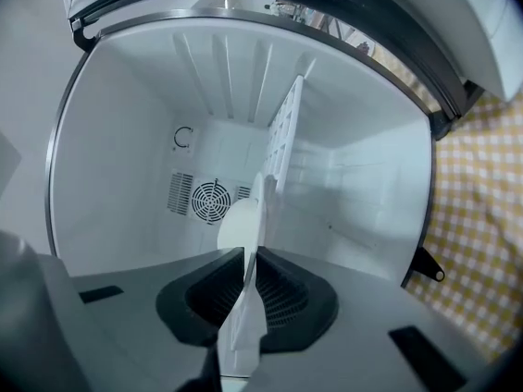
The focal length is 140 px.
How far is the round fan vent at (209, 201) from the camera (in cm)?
28.7
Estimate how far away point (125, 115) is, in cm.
15.3
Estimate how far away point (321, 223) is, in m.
0.284
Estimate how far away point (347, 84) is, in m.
0.107
